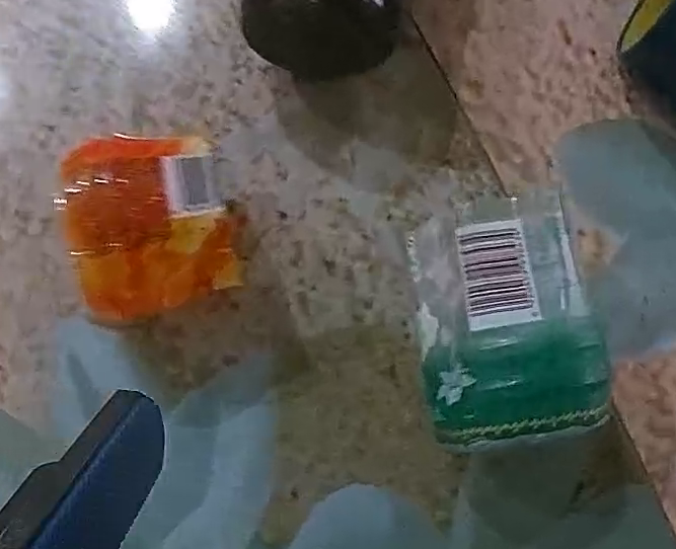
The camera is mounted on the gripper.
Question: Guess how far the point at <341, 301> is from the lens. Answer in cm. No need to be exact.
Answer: About 25cm.

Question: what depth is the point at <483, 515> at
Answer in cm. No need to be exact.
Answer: About 23cm.

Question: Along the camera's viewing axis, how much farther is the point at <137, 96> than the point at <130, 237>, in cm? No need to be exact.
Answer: About 7cm.

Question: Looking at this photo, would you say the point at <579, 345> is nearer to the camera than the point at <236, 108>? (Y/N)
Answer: Y.

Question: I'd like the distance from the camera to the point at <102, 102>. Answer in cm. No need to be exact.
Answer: About 26cm.

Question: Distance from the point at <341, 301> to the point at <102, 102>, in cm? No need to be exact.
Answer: About 14cm.

